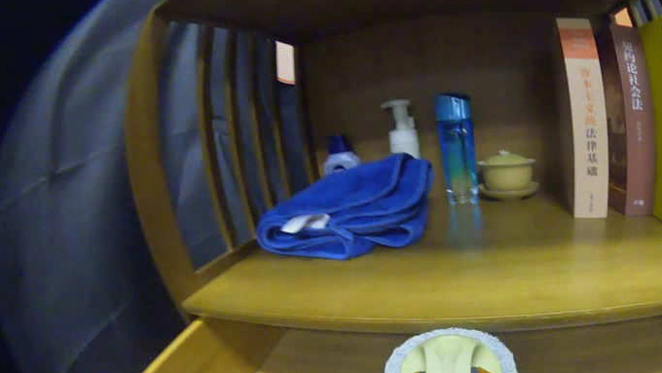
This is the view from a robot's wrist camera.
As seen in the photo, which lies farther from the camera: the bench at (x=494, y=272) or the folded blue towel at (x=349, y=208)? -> The folded blue towel.
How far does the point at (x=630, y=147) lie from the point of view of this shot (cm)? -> Roughly 24.0 cm.
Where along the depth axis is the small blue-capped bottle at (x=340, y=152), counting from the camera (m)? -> Roughly 0.546 m.
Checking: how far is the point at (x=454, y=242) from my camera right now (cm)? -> Roughly 29.7 cm.
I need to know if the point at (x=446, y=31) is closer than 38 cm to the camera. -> No.
